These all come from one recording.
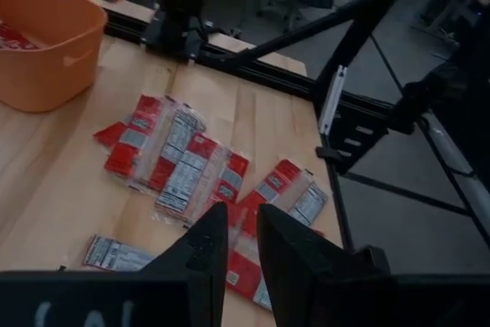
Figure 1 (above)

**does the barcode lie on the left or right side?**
left

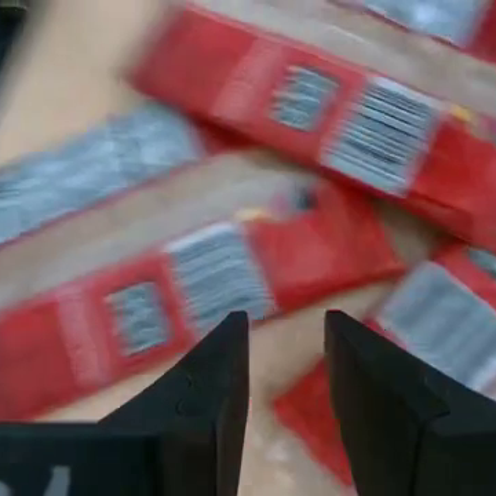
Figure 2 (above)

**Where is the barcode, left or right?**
right

